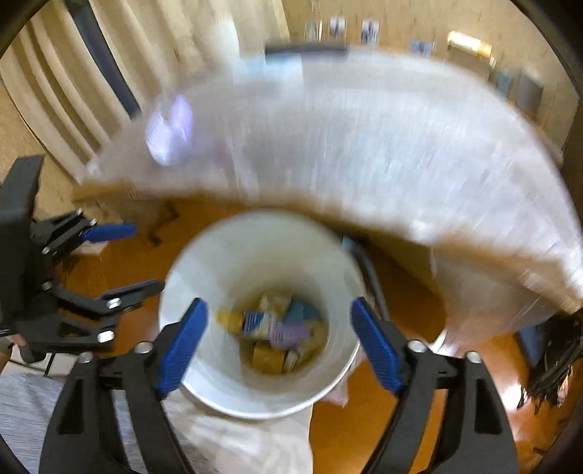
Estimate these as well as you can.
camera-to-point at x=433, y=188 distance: 127 mm
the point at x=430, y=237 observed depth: 111 mm
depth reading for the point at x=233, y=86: 266 mm
